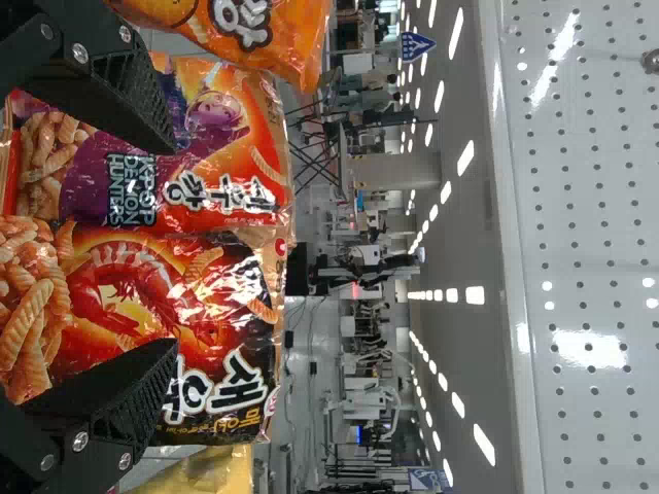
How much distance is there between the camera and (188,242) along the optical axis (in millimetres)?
275

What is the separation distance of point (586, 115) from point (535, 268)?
0.139 meters

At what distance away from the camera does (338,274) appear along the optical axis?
13.589 feet

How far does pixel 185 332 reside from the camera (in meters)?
0.260

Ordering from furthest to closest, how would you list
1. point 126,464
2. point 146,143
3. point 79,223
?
1. point 79,223
2. point 146,143
3. point 126,464

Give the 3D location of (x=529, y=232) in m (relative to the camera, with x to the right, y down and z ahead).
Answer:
(0.159, -0.010, 0.329)

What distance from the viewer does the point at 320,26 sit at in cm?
38.2

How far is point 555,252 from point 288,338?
4033 millimetres

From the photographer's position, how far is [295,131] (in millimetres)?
4675

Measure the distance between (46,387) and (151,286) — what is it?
75 mm

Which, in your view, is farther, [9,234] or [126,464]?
[9,234]

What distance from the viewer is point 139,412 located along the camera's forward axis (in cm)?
12.0

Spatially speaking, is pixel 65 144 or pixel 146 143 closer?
pixel 146 143

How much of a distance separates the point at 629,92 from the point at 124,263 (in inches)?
16.30

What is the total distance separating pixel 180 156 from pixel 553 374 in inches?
12.98

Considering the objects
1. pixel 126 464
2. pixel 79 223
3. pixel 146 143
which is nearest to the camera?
pixel 126 464

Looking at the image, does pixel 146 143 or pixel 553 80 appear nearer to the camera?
pixel 146 143

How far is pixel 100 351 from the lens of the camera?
0.234 meters

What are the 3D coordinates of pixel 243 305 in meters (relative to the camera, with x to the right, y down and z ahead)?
(-0.064, 0.043, 0.286)

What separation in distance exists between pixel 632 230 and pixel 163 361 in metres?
0.353

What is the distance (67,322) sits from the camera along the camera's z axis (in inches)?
8.98

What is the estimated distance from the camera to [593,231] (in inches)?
12.77

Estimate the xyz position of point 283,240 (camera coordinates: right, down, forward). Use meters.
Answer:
(-0.040, -0.003, 0.319)
